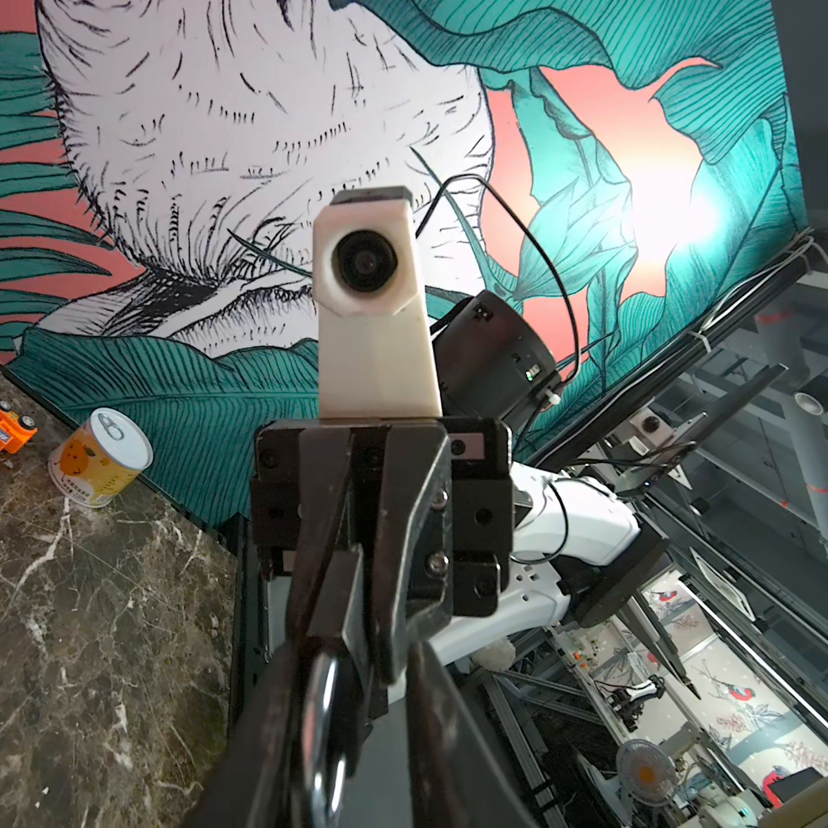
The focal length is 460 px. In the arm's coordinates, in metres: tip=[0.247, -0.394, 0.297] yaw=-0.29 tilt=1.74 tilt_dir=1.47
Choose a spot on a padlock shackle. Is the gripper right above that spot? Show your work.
Padlock shackle: pixel (321, 723)
Going straight down, the gripper lands at: (344, 668)
Gap right in the image: about -0.004 m
Gap up in the image: about -0.015 m
Image right, in the arm's axes = (cos(yaw), sin(yaw)) = (cos(-0.29), sin(-0.29)) = (0.958, -0.286)
Image up, in the arm's axes = (-sin(yaw), cos(yaw)) = (0.286, 0.958)
Move = gap right * image right + gap up * image up = -0.004 * (0.958, -0.286) + (-0.015) * (0.286, 0.958) = (-0.008, -0.013) m
New position = tip + move = (0.247, -0.394) + (-0.008, -0.013) = (0.239, -0.407) m
Length of the move = sqrt((-0.008)^2 + (-0.013)^2) = 0.015 m
Lined up (within 0.02 m)? 0.015 < 0.02, so yes
